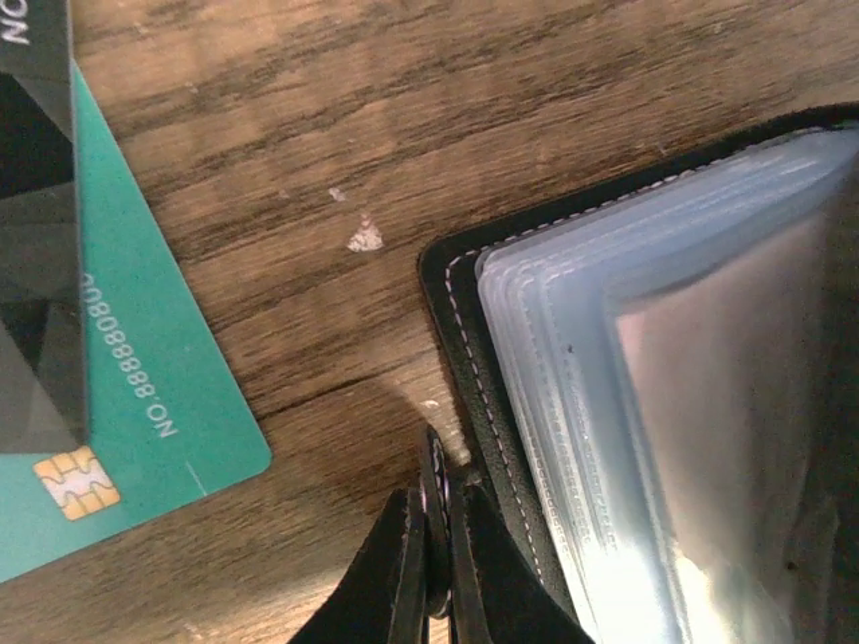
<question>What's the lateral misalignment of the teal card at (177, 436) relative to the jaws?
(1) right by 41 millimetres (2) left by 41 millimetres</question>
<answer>(2)</answer>
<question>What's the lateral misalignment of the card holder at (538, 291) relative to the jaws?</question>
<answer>right by 15 millimetres</answer>
